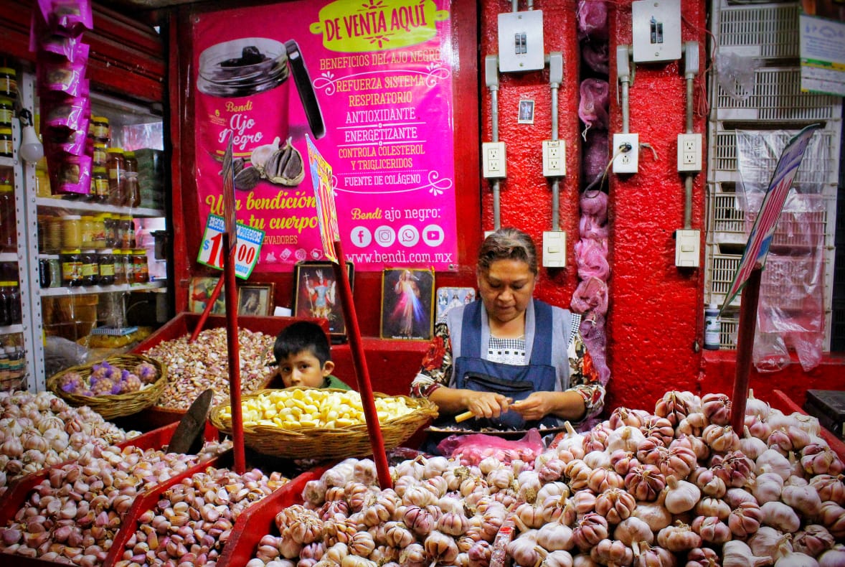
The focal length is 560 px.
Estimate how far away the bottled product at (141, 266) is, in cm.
329.1
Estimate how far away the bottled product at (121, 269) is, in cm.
313.9
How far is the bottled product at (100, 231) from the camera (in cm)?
298.2
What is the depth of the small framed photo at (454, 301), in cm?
302.5
